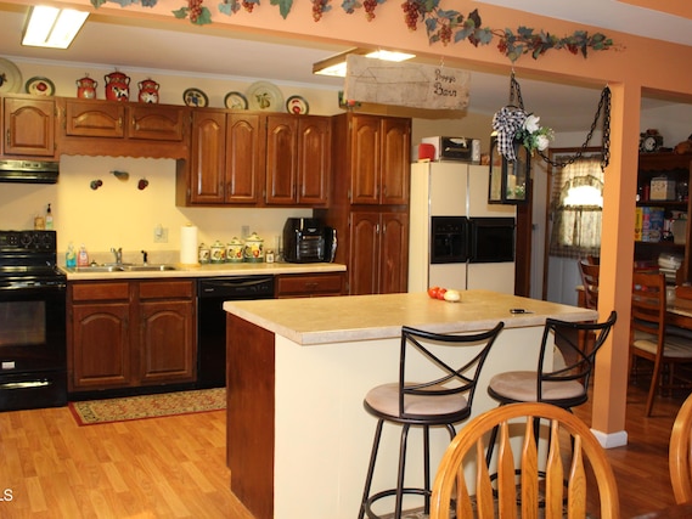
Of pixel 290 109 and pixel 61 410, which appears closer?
pixel 61 410

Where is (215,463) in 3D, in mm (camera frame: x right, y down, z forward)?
(-706, 1108, 3946)

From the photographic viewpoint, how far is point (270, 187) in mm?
5806

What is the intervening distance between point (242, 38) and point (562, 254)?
5.07 m

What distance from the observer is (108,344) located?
5.13 metres

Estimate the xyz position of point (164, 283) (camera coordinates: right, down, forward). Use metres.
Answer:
(-1.31, 0.18, 5.25)

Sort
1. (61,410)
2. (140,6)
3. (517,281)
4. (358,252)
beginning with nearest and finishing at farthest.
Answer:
(140,6) → (61,410) → (358,252) → (517,281)

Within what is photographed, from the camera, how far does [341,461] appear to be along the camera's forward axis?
3129 mm

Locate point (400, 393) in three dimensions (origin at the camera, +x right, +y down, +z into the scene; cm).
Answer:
(20, 50, 273)

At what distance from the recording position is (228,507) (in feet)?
11.1

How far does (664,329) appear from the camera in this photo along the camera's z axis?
4855 mm

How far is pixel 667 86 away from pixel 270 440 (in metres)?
3.20

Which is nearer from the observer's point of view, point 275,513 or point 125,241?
point 275,513

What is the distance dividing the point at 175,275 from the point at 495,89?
3.07 metres

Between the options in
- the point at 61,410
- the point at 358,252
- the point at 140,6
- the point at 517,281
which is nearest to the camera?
the point at 140,6

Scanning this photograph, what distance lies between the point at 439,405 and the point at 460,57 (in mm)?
1785

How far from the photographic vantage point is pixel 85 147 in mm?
5172

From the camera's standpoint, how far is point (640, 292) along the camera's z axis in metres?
5.22

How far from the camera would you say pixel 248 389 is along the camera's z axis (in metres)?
3.29

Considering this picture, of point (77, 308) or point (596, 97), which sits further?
point (596, 97)

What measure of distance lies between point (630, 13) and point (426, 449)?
8.18 ft

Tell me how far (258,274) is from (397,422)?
116 inches

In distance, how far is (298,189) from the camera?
5910mm
